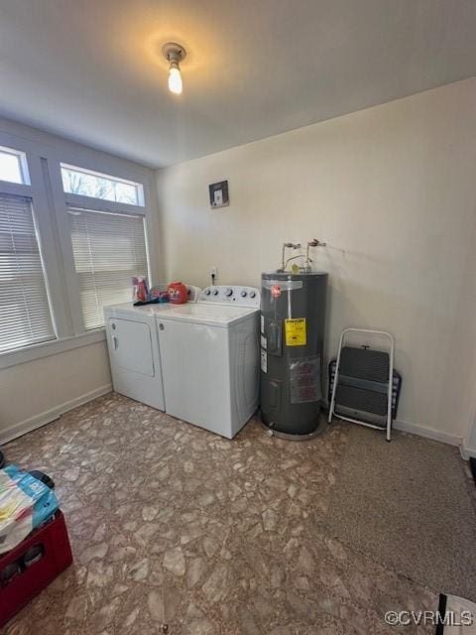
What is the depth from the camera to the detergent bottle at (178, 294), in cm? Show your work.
Edge pixels: (177, 281), (177, 304)
Physical size parallel to the image plane ≈ 24.3 cm
Size in pixels = 304 - 281 = 23 px
Focal length ≈ 260 px
Distance = focal length · physical size / size in pixels = 260 · 24.3 / 23 = 274.7 cm
